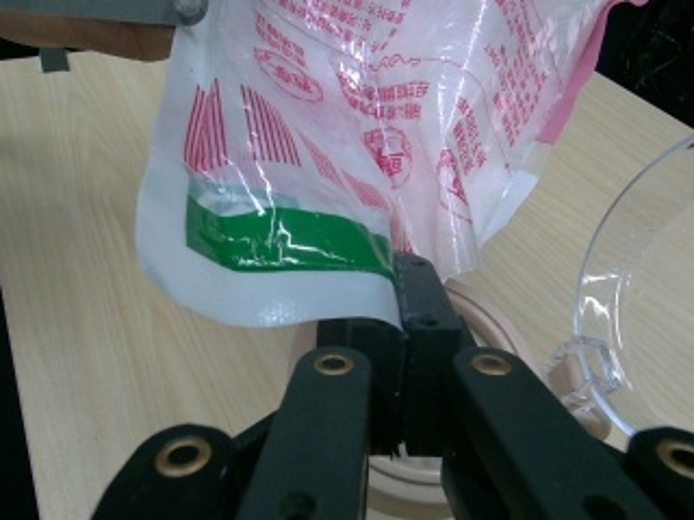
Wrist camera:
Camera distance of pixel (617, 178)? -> Approximately 39.3 centimeters.
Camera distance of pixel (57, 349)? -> Approximately 23.3 centimeters.
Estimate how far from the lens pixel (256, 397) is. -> Approximately 22.9 centimeters.
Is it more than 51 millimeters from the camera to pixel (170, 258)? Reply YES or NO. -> YES.
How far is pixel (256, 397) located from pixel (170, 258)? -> Approximately 15.8 centimeters.
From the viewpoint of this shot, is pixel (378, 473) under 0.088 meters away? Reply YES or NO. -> NO.
